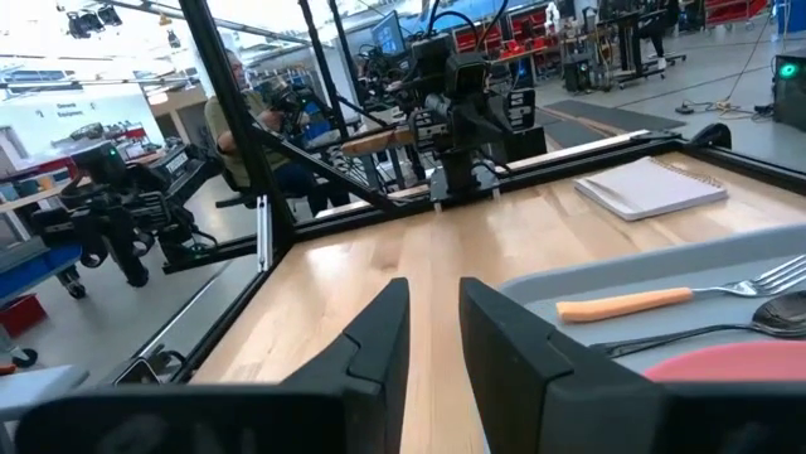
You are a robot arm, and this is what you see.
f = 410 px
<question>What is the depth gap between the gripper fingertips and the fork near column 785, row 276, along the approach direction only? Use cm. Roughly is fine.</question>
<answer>20cm</answer>
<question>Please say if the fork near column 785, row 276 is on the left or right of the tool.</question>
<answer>right</answer>
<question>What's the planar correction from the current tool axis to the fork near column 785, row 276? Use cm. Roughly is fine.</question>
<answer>31cm to the right, then 10cm down</answer>
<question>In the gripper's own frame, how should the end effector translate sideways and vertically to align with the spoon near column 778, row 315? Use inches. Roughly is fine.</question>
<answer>10in to the right, then 4in down</answer>
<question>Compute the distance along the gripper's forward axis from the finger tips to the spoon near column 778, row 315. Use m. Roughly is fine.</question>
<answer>0.16m</answer>
